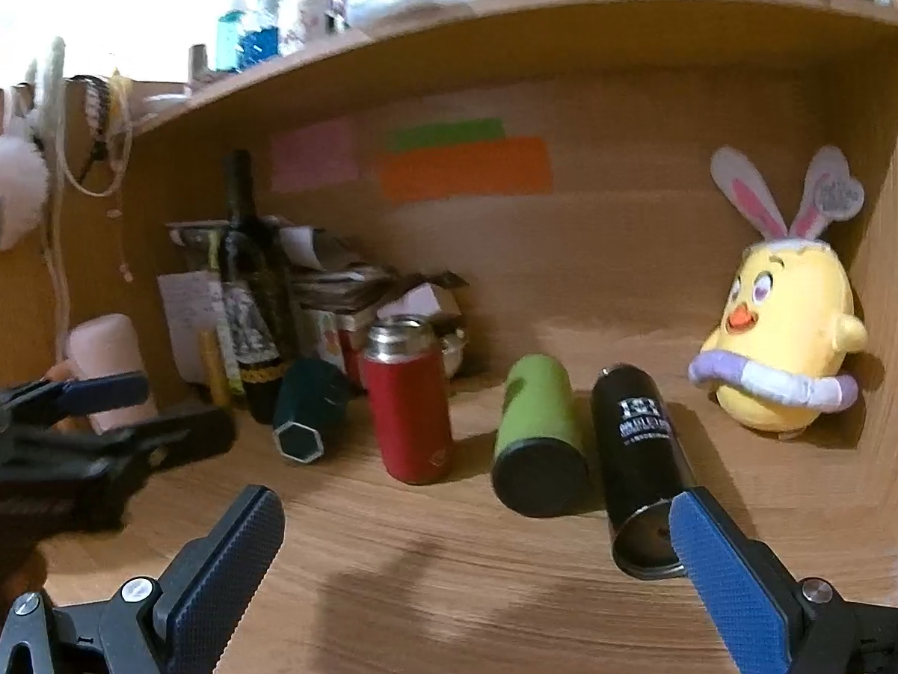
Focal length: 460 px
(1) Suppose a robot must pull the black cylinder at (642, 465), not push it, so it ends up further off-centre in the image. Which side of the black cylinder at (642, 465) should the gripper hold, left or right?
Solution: Right.
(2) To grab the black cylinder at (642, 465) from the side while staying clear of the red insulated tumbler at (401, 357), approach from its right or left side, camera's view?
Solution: Right.
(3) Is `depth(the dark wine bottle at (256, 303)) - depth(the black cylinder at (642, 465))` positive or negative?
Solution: Positive.
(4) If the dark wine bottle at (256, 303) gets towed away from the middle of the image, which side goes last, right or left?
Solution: Right.
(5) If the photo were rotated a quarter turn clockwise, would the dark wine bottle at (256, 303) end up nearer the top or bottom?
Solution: Top.
